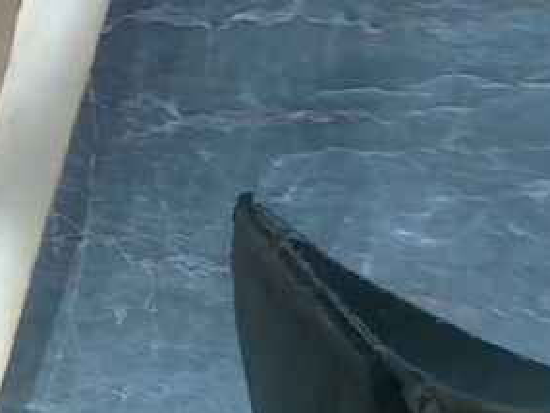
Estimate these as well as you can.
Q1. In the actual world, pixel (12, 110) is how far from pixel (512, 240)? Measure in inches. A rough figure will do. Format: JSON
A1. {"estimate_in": 4}

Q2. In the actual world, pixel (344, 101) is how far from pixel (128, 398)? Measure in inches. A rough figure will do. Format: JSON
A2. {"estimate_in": 3}

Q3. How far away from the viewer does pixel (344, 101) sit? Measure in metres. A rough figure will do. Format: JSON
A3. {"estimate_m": 0.18}

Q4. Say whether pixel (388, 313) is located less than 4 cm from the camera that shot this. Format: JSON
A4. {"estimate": false}

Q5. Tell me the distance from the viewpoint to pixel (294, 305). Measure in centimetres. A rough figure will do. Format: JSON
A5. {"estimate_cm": 11}

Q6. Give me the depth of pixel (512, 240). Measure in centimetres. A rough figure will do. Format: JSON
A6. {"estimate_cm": 20}

